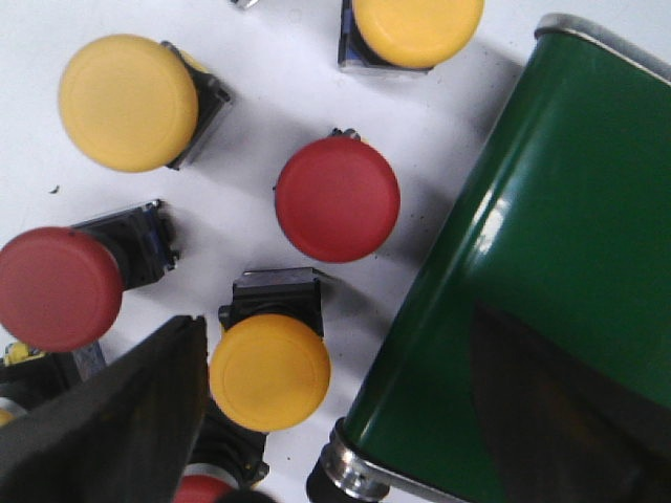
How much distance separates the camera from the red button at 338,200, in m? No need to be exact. I'd say 0.15 meters.
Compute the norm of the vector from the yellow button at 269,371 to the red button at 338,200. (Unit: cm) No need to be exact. 6 centimeters
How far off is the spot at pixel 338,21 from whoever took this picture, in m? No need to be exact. Approximately 0.22 meters.
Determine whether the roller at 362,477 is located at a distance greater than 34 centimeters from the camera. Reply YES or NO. NO
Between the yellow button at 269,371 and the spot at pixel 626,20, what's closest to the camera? That would be the yellow button at 269,371.
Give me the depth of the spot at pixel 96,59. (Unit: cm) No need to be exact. 14 centimeters or so.
